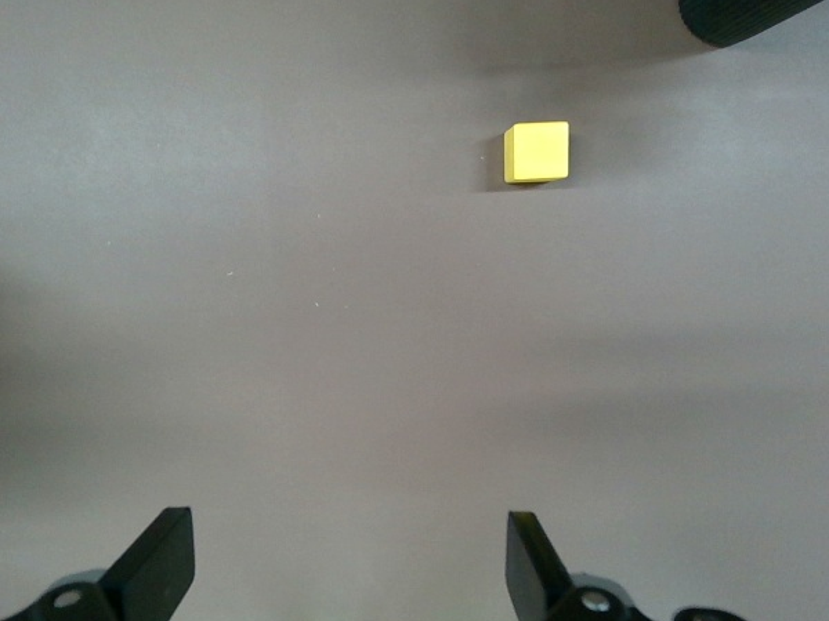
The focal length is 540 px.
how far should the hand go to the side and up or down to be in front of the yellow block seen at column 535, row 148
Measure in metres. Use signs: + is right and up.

+0.146, +0.187

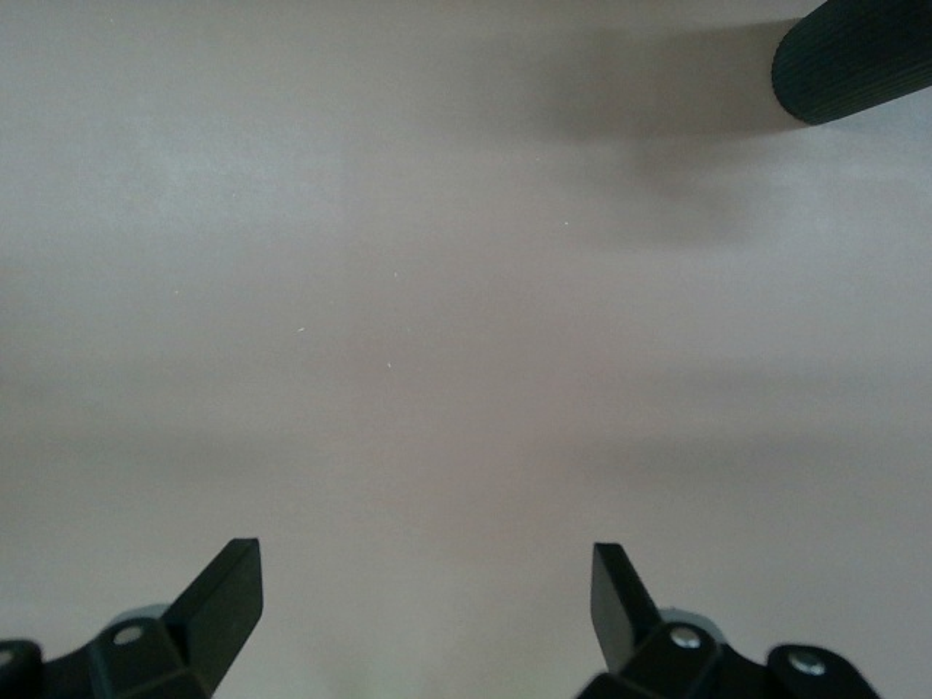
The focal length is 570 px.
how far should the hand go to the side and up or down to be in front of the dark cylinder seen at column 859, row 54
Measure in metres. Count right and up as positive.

+0.284, +0.238

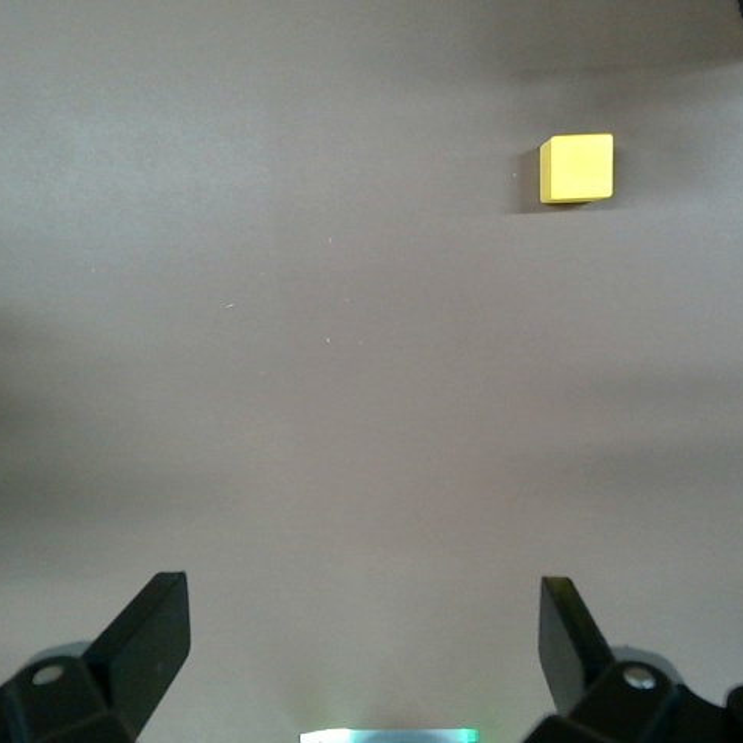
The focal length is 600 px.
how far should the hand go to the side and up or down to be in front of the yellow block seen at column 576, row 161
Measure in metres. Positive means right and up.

+0.148, +0.192

